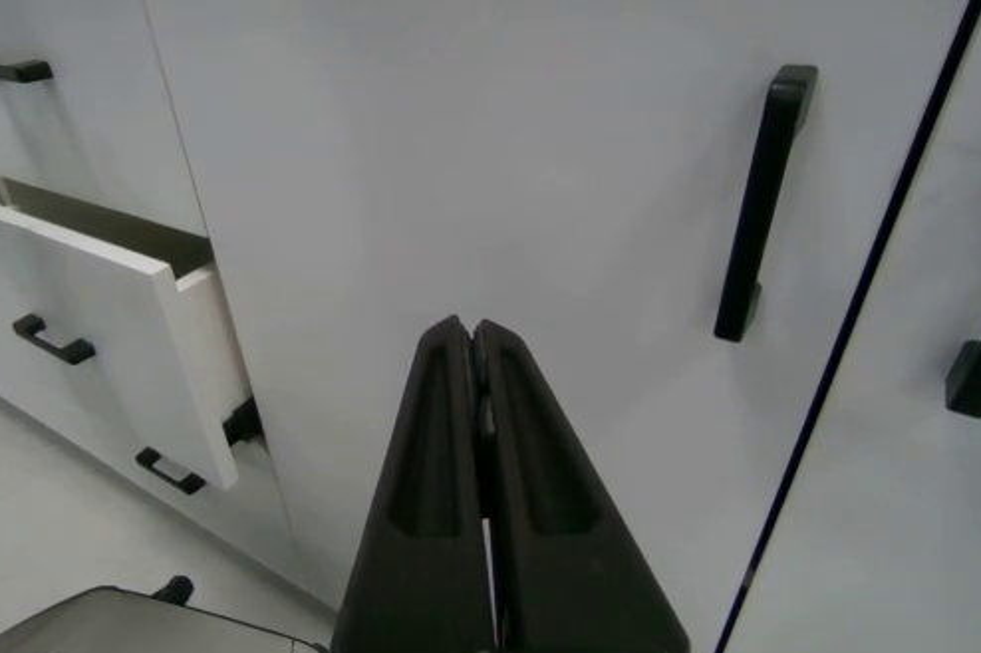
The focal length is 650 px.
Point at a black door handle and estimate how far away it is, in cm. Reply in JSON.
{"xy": [793, 86], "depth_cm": 20.0}
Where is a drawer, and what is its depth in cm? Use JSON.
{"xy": [74, 131], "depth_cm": 49.7}
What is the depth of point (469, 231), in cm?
32.9
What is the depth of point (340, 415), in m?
0.491
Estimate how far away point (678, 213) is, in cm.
26.4
